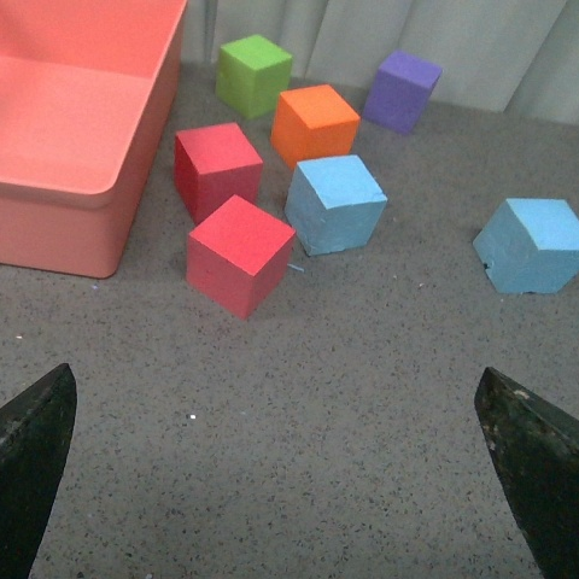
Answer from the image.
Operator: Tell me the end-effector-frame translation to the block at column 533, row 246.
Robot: right by 0.240 m, then down by 0.093 m, then forward by 0.279 m
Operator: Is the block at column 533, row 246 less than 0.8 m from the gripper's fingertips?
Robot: yes
